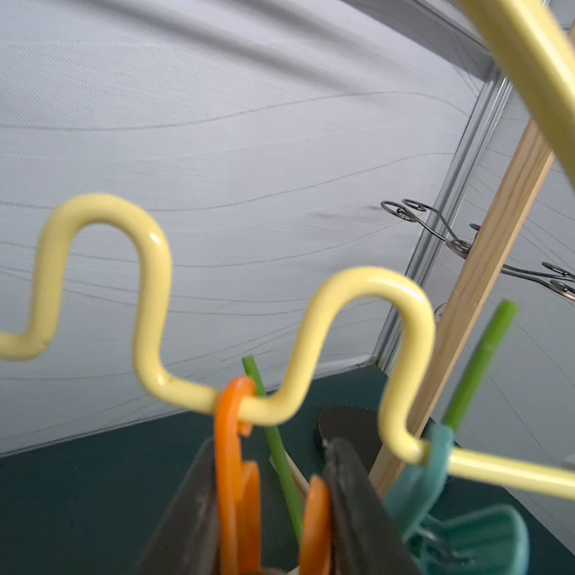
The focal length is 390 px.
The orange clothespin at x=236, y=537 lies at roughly 8 cm from the camera.
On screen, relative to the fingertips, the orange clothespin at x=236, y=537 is lower.
